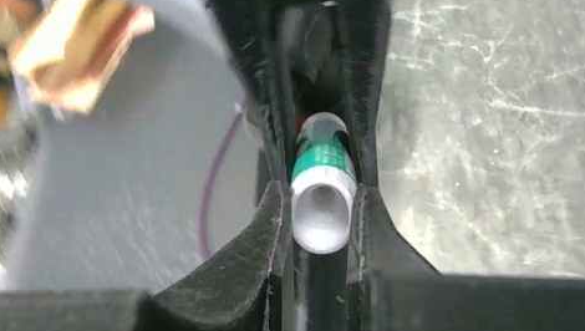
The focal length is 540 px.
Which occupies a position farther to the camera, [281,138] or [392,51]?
[392,51]

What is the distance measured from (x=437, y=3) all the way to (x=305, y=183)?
1.504 feet

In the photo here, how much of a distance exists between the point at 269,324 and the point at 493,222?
0.405 meters

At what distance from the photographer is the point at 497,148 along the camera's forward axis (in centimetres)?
46.0

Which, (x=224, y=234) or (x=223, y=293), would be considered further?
(x=224, y=234)

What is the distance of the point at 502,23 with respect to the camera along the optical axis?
49.6cm

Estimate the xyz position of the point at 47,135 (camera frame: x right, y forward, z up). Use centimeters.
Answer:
(-33.8, 79.3, 4.4)

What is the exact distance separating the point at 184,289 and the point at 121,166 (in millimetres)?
641

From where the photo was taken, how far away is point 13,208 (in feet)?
2.540

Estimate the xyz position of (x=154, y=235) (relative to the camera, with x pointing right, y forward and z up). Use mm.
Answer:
(-150, 625, -77)

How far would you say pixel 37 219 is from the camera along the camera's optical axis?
2.426 ft

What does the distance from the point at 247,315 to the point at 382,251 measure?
0.121 feet

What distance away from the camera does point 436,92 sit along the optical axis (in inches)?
20.03

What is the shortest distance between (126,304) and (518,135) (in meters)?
0.465

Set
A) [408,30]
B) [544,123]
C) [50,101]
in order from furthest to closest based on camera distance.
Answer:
[50,101] > [408,30] > [544,123]

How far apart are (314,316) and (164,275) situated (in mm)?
186

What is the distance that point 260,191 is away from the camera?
0.571 m

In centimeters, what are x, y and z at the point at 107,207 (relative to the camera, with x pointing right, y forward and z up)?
(-21.9, 68.0, -4.8)

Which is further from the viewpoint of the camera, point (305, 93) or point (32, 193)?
point (32, 193)

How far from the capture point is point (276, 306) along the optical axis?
8.4cm

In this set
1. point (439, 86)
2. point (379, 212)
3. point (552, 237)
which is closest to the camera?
point (379, 212)

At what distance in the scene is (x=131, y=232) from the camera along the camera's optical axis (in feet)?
2.119

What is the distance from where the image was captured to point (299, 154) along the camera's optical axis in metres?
0.166
